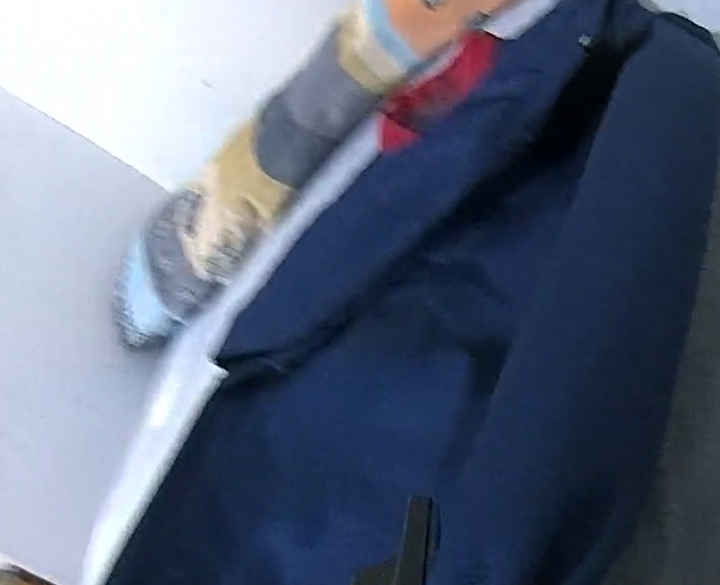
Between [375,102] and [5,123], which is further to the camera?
[5,123]

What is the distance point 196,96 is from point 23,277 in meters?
0.614

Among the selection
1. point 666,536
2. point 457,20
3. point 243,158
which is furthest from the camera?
point 243,158

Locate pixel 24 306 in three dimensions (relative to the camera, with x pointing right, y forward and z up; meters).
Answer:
(-0.770, 1.204, -0.011)

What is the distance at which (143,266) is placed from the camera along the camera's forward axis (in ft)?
3.905

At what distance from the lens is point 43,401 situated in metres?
1.130

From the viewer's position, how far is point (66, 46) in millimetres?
1348

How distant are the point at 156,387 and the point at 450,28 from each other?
0.950 meters

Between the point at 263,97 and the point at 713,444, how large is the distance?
1.416 meters

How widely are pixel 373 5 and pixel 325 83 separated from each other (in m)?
0.130

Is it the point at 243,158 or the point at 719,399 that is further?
the point at 243,158

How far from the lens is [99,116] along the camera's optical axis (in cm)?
151.1

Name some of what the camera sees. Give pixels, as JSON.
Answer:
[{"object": "garment", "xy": [438, 299]}]

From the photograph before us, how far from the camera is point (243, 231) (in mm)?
1028

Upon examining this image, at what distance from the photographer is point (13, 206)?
4.262 feet

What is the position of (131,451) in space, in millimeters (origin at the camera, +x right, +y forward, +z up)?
(-488, 1156, -317)

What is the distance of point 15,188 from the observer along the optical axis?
1323mm

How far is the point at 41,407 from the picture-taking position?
1119 mm
